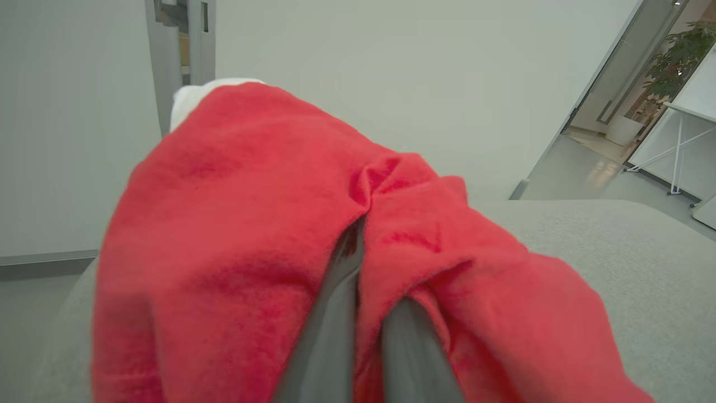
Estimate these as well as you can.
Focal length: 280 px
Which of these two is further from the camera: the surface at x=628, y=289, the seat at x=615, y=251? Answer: The seat at x=615, y=251, it's more distant.
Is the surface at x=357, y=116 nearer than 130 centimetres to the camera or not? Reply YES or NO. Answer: YES.
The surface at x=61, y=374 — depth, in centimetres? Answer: Approximately 14 centimetres.
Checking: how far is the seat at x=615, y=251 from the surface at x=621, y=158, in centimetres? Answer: roughly 390 centimetres
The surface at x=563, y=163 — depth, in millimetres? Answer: It's 2365 millimetres away.
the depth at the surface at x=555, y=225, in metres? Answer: 0.38 metres.
